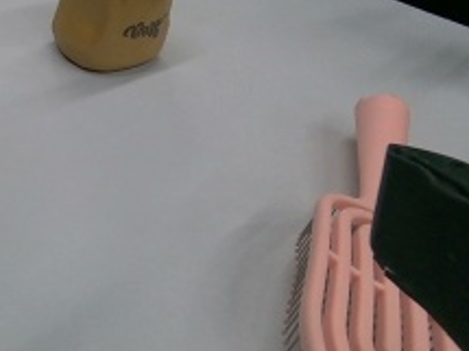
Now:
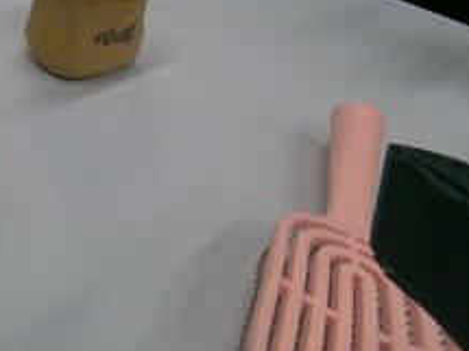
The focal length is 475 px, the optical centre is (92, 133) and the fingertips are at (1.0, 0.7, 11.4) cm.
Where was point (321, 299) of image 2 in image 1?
[367, 272]
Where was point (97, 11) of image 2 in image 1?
[127, 4]
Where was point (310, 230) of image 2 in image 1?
[349, 209]
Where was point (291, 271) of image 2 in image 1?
[336, 245]
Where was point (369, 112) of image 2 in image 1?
[395, 103]
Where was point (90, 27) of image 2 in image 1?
[120, 19]
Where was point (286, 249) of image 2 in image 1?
[330, 225]
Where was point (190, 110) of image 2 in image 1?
[217, 102]
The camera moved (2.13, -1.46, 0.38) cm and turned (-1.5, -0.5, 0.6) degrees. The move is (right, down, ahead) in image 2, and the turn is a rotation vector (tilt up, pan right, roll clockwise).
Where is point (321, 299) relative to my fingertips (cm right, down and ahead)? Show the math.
In image 1: (367, 272)
Lens distortion: small
Without the rotation = (367, 272) rotated by (1.5, 0.5, -0.6) degrees = (372, 256)
Shift in x = 372 − 321 = 51 px
Pixels from centre = 372 − 92 = 280 px
Depth = (focal length × move right − pixels from centre × move ahead) / shift = (475 × 2.13 − 280 × 0.38) / 51 = (1011.75 − 106.4) / 51 = 905.35 / 51 = 17.8 cm
Right of the camera = (x − centre x) × depth / focal length = (321 − 92) × 17.8 / 475 = 8.6 cm
Down from the camera = (y − centre y) × depth / focal length = (299 − 133) × 17.8 / 475 = 6.2 cm
Offset = (right, down, depth) − fingertips = (8.6, 6.2, 17.8) − (1.0, 0.7, 11.4) = (7.6, 5.5, 6.4) cm
Would closing now pinch that exact spot? no
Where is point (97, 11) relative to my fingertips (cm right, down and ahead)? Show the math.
In image 1: (127, 4)
Lens distortion: small
Without the rotation = (127, 4) rotated by (1.5, 0.5, -0.6) degrees = (130, -10)
Shift in x = 130 − 97 = 33 px
Pixels from centre = 130 − 92 = 38 px
Depth = (focal length × move right − pixels from centre × move ahead) / shift = (475 × 2.13 − 38 × 0.38) / 33 = (1011.75 − 14.44) / 33 = 997.31 / 33 = 30.2 cm
Right of the camera = (x − centre x) × depth / focal length = (97 − 92) × 30.2 / 475 = 0.3 cm
Down from the camera = (y − centre y) × depth / focal length = (11 − 133) × 30.2 / 475 = -7.8 cm
Offset = (right, down, depth) − fingertips = (0.3, -7.8, 30.2) − (1.0, 0.7, 11.4) = (-0.7, -8.5, 18.8) cm
Would closing now pinch that exact spot? no
